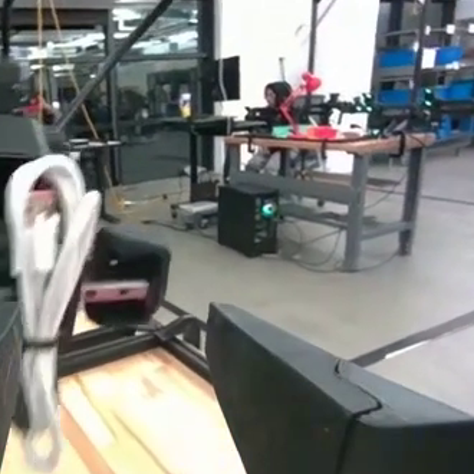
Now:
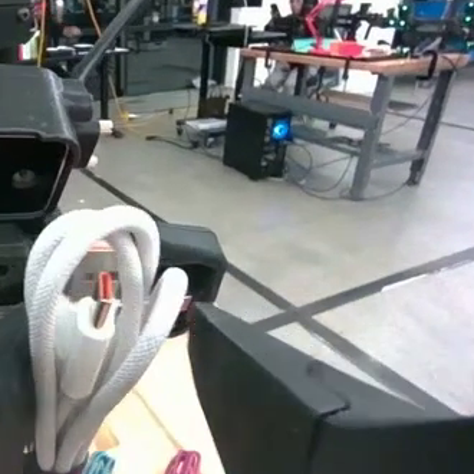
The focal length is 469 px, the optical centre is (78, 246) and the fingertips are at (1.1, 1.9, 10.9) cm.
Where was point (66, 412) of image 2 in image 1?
[39, 288]
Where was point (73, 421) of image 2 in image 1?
[44, 294]
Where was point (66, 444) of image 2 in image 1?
[42, 315]
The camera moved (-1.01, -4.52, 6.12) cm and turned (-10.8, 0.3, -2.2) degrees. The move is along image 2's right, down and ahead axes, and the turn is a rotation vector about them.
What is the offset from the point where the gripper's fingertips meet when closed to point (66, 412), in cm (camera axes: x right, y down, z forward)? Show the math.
Match in image 1: (39, 288)
Lens distortion: small
With the camera's turn undone = (39, 288) rotated by (10.8, -0.3, 2.2) degrees = (37, 198)
Disparity in y = 198 - 412 = -214 px
Pixels from centre = 198 - 246 = -48 px
Depth = (focal length × move down - pixels from centre × move ahead) / disparity = (469 × (-4.52) - (-48) × 6.12) / (-214) = (-2119.88 - (-293.76)) / (-214) = -1826.12 / (-214) = 8.5 cm
Right of the camera = (x - centre x) × depth / focal length = (66 - 78) × 8.5 / 469 = -0.2 cm
Down from the camera = (y - centre y) × depth / focal length = (412 - 246) × 8.5 / 469 = 3.0 cm
Offset = (right, down, depth) - fingertips = (-0.2, 3.0, 8.5) - (1.1, 1.9, 10.9) = (-1.3, 1.1, -2.4) cm
Would closing now pinch that exact spot? maybe
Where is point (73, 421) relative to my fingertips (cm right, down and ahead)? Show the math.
Match in image 1: (44, 294)
Lens distortion: small
With the camera's turn undone = (44, 294) rotated by (10.8, -0.3, 2.2) degrees = (41, 204)
Disparity in y = 204 - 421 = -217 px
Pixels from centre = 204 - 246 = -42 px
Depth = (focal length × move down - pixels from centre × move ahead) / disparity = (469 × (-4.52) - (-42) × 6.12) / (-217) = (-2119.88 - (-257.04)) / (-217) = -1862.84 / (-217) = 8.6 cm
Right of the camera = (x - centre x) × depth / focal length = (73 - 78) × 8.6 / 469 = -0.1 cm
Down from the camera = (y - centre y) × depth / focal length = (421 - 246) × 8.6 / 469 = 3.2 cm
Offset = (right, down, depth) - fingertips = (-0.1, 3.2, 8.6) - (1.1, 1.9, 10.9) = (-1.2, 1.3, -2.3) cm
Would closing now pinch that exact spot? maybe
